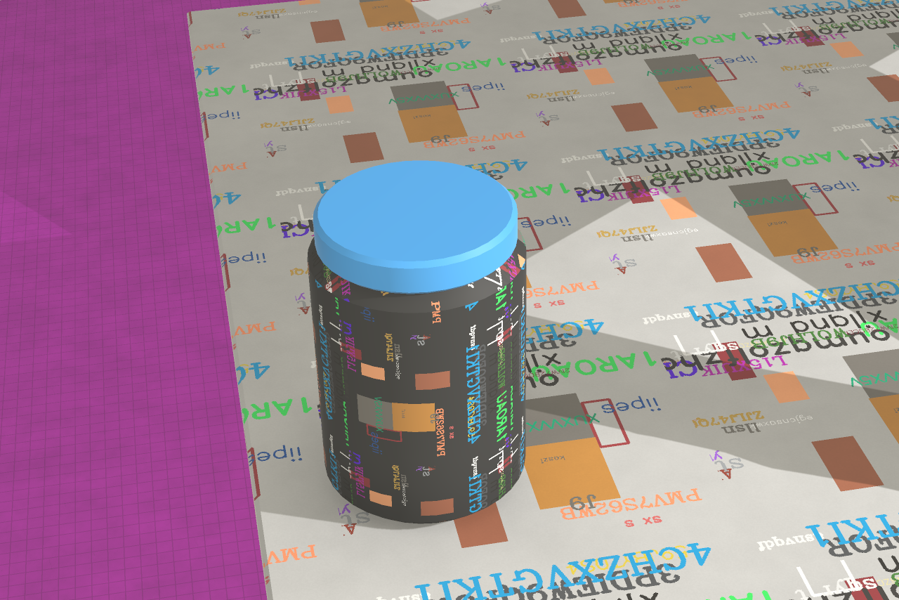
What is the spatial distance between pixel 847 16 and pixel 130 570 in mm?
1215

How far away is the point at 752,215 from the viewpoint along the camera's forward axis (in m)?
0.890

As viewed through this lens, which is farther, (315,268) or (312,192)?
(312,192)

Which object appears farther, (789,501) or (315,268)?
(789,501)

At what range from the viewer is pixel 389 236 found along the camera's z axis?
0.629 meters

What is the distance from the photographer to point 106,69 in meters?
3.123

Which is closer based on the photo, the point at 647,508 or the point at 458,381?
the point at 458,381

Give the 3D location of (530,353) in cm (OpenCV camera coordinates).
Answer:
(4.0, 2.6, 78.8)

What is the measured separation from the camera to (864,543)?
673mm

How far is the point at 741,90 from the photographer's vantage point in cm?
101.3

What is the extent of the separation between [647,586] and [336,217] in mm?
195

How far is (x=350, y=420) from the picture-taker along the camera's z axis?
0.663 m

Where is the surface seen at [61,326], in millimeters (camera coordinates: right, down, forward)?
(-578, 39, 2411)

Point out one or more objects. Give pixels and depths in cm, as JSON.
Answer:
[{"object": "jar", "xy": [420, 339], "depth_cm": 62.7}]

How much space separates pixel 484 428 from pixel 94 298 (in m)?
1.891

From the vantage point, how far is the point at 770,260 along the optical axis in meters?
0.852

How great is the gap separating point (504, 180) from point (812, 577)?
34.6 centimetres

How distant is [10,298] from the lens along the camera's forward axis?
8.118 feet
